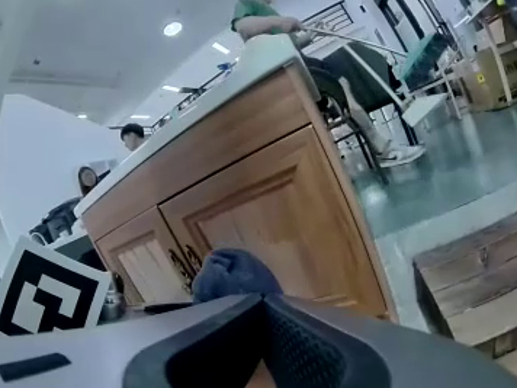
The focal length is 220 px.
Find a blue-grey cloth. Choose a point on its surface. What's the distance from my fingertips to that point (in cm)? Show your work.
Where the fingertips would meet: at (254, 294), depth ≈ 10.7 cm
Blue-grey cloth: at (231, 271), depth ≈ 18.7 cm
Forward = object depth - fingertip depth = 18.7 - 10.7 = 8.0 cm
Right of the fingertips ≈ -2.5 cm
Down from the fingertips ≈ 1.8 cm
Total distance = √(forward² + right² + down²) = √(8.0² + (-2.5)² + 1.8²) = 8.6 cm
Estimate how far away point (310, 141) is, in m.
0.245
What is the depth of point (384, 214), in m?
0.772
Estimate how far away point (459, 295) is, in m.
0.384
